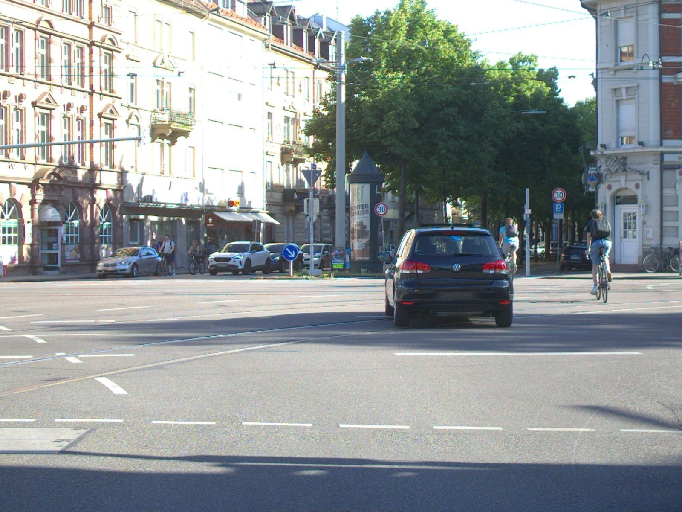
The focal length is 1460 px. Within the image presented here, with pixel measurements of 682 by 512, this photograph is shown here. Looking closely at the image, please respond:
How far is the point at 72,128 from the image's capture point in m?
70.2

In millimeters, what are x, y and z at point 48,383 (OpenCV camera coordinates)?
(-2731, 1179, 13627)

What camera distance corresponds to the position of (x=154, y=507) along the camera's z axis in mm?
7798

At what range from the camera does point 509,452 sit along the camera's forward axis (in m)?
9.89

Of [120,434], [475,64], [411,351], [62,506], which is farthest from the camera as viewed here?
[475,64]

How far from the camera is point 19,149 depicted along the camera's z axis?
65.8m

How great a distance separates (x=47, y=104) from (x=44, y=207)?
4.74 metres

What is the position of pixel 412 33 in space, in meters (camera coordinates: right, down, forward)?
(3.33, -10.32, 68.21)

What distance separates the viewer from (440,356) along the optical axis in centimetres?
1675

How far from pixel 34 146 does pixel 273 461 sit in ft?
195

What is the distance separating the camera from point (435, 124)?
2771 inches

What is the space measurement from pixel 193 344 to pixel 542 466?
9.40 metres

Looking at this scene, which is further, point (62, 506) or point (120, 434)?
point (120, 434)

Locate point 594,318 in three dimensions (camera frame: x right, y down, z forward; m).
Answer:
(4.07, 0.99, 23.45)

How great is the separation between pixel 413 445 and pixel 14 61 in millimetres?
57989

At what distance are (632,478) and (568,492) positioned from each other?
70cm

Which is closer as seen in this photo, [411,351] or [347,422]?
[347,422]

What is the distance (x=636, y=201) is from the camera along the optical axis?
5904 cm

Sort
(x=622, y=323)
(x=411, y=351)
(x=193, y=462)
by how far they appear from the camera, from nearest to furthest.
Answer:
(x=193, y=462), (x=411, y=351), (x=622, y=323)

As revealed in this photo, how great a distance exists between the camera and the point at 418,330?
20.7 metres

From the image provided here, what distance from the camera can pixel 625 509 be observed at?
802 centimetres

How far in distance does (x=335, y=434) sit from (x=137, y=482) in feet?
7.89

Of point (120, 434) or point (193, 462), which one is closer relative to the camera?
point (193, 462)
